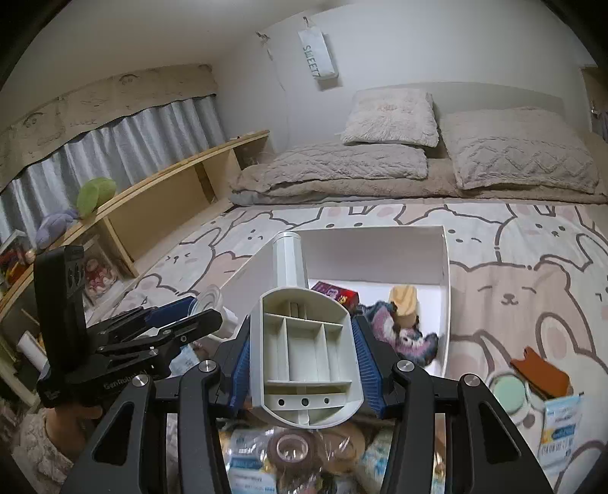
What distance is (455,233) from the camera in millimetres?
468

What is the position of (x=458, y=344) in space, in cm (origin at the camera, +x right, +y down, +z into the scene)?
(21.3, 11.5, 26.3)

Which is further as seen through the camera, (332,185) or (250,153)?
(250,153)

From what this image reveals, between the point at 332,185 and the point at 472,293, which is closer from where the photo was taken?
the point at 472,293

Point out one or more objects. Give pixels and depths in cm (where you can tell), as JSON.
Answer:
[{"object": "purple plush toy", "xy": [399, 334], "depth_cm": 27.4}, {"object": "tube handle", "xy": [306, 350], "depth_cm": 9.9}, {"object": "green-lidded jar", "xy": [509, 393]}, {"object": "brown cloth", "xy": [540, 371]}, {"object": "blue-white sachet", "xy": [562, 429]}, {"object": "wooden shelf", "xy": [160, 198], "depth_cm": 95.2}]

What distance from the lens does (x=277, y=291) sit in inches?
4.38

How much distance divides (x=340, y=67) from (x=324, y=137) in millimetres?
409

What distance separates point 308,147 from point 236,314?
80.3cm

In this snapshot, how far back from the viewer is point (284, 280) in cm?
12.1

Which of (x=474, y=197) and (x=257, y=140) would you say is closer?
(x=474, y=197)

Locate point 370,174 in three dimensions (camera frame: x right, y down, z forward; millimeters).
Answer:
(222, -299, 749)

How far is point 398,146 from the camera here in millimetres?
761

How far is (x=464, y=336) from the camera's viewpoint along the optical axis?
268 mm

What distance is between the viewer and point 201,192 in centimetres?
116.9

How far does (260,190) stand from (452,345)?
88.6 cm

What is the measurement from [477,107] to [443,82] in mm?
197

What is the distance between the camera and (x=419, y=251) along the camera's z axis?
13.67 inches

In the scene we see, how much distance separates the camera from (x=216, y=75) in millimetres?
1084
